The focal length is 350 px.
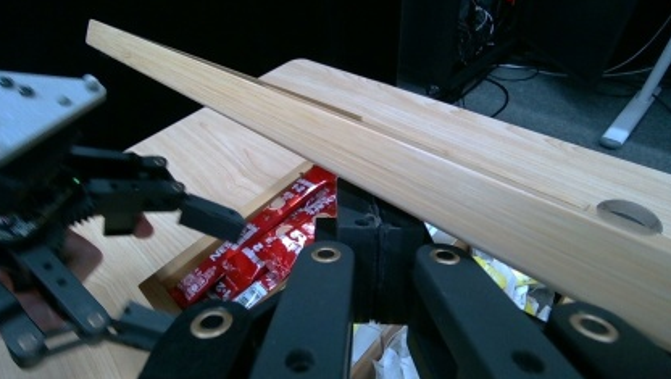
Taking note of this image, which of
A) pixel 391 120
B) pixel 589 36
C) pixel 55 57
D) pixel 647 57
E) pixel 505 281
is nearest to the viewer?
pixel 505 281

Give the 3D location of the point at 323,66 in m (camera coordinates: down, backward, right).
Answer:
(-0.217, -0.617, -0.021)

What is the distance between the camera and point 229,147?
478 mm

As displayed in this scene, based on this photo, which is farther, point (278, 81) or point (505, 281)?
point (278, 81)

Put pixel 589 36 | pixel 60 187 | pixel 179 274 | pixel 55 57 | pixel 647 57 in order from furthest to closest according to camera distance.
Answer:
pixel 647 57, pixel 589 36, pixel 55 57, pixel 179 274, pixel 60 187

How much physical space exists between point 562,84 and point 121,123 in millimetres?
1775

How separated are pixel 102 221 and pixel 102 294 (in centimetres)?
10.7

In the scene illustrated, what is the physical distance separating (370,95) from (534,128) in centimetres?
116.1

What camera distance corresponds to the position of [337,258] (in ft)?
0.234

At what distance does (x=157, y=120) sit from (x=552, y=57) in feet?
5.276

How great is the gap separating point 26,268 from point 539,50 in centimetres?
193.0

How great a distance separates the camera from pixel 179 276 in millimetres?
249

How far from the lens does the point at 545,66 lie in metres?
1.719

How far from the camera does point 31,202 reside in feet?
0.545

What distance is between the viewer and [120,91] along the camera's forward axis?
91.1cm

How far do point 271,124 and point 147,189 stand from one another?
0.440ft

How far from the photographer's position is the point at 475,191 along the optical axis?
71 millimetres

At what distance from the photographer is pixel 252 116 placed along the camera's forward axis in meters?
0.114

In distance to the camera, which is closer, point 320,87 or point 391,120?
point 391,120

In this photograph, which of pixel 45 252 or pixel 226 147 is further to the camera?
pixel 226 147

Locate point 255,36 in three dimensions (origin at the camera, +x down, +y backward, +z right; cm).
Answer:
(-50.6, -115.1, -26.3)

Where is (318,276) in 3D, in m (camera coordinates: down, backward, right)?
(0.016, -0.066, -0.003)

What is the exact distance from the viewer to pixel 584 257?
6.1cm
